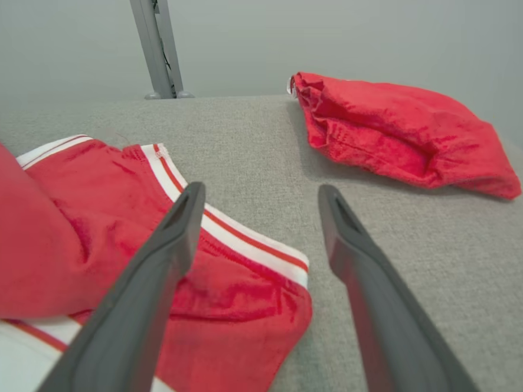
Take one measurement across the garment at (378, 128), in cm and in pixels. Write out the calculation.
Physical size ≈ 15.3 cm
Endpoints: (304, 112), (506, 156)
Size in pixels = sqrt((506 - 304)^2 + (156 - 112)^2) = 207 px
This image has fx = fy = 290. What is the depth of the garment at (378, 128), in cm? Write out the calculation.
Distance = focal length * physical size / size in pixels = 290 * 15.3 / 207 = 21.4 cm
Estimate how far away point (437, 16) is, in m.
0.55
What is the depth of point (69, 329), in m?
0.13
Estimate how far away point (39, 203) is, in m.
0.15
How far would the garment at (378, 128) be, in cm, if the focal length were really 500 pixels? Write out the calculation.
Distance = focal length * physical size / size in pixels = 500 * 15.3 / 207 = 37.0 cm
